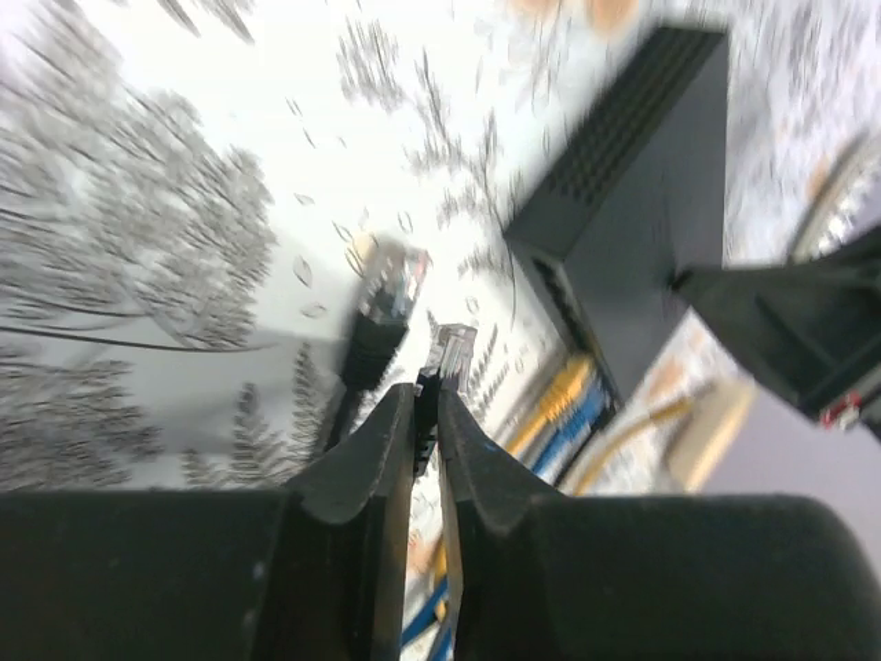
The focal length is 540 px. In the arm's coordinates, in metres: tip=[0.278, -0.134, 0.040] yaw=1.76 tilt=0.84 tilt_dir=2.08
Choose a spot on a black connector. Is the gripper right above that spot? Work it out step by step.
Black connector: pixel (381, 310)
Going straight down, the gripper lands at: (379, 370)
Error right in the picture ≈ 0.005 m
Error up in the picture ≈ 0.017 m
Picture right, in the arm's axes = (cos(yaw), sin(yaw)) = (cos(1.76), sin(1.76)) = (-0.188, 0.982)
Picture up, in the arm's axes = (-sin(yaw), cos(yaw)) = (-0.982, -0.188)
Move = error right × picture right + error up × picture up = 0.005 × (-0.188, 0.982) + 0.017 × (-0.982, -0.188) = (-0.018, 0.002) m
New position = tip + move = (0.278, -0.134) + (-0.018, 0.002) = (0.260, -0.132) m
Length of the move = √((-0.018)² + 0.002²) = 0.018 m
Lined up (within 0.02 m)? 0.018 < 0.02, so yes
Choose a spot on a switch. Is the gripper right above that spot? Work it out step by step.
Switch: pixel (627, 207)
Going straight down, the gripper lands at: (379, 370)
Error right in the picture ≈ 0.093 m
Error up in the picture ≈ 0.030 m
Picture right, in the arm's axes = (cos(yaw), sin(yaw)) = (cos(1.76), sin(1.76)) = (-0.188, 0.982)
Picture up, in the arm's axes = (-sin(yaw), cos(yaw)) = (-0.982, -0.188)
Move = error right × picture right + error up × picture up = 0.093 × (-0.188, 0.982) + 0.030 × (-0.982, -0.188) = (-0.047, 0.086) m
New position = tip + move = (0.278, -0.134) + (-0.047, 0.086) = (0.231, -0.048) m
Length of the move = √((-0.047)² + 0.086²) = 0.098 m
Lined up (within 0.02 m)? 0.098 ≥ 0.02, so no
